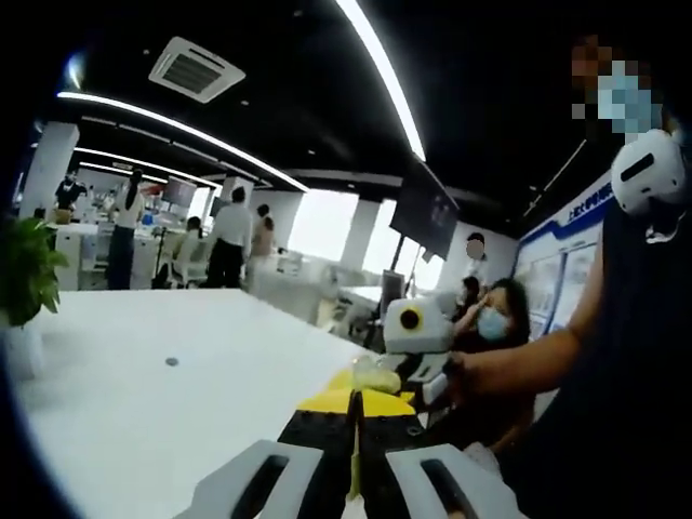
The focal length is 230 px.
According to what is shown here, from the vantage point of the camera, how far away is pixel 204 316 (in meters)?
0.724

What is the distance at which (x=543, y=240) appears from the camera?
2.207 meters

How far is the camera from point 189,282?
6.717 feet

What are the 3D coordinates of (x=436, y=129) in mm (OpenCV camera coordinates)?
(865, -1652, 2009)

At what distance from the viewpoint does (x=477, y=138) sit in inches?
74.96

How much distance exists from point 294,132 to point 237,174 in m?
2.750

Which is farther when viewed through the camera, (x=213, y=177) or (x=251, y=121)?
(x=213, y=177)

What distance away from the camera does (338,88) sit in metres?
1.775

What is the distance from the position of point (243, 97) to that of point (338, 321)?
9.921ft

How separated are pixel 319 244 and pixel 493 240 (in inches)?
136.49

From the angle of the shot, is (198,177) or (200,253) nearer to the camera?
(200,253)

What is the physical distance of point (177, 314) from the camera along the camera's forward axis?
64.1 cm

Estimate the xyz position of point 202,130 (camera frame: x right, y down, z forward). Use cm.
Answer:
(-250.2, -242.1, 246.7)

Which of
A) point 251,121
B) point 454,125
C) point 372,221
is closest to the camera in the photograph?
point 454,125

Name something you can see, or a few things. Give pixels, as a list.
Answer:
- person (628, 357)
- bag (373, 376)

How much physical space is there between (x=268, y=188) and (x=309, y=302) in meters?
5.065

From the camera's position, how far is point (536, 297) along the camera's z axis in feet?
6.769

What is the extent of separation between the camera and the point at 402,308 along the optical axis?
0.809ft
